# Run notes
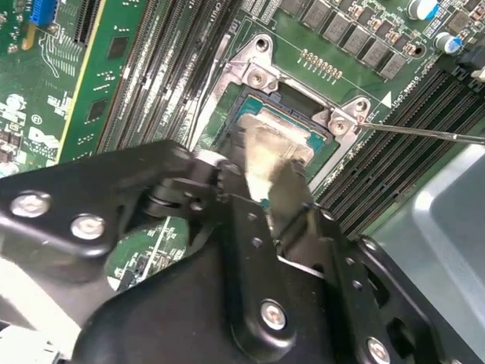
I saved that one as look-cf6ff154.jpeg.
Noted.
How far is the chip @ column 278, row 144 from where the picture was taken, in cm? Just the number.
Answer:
15.4
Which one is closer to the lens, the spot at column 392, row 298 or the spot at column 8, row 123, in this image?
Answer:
spot at column 392, row 298
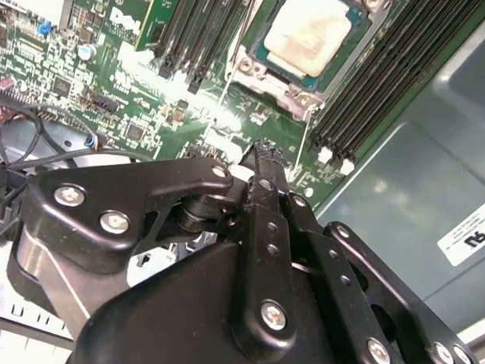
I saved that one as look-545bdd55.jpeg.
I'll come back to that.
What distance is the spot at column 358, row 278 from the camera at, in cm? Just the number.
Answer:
10.7
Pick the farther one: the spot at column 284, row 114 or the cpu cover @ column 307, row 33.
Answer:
spot at column 284, row 114
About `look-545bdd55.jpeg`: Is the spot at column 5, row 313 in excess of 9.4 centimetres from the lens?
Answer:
yes
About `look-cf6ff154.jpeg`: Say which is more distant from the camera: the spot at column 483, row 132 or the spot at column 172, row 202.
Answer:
spot at column 483, row 132
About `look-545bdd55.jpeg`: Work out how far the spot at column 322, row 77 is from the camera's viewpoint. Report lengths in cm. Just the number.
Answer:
20.9
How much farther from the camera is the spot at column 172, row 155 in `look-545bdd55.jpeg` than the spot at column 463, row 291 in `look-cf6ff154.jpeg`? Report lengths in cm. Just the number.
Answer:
11.3
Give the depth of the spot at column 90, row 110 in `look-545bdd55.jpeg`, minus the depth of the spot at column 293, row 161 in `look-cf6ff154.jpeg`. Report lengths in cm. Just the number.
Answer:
7.5
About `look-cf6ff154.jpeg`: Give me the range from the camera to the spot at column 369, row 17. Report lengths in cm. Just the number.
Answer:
12.9
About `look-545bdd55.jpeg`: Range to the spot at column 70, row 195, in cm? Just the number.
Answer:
6.9
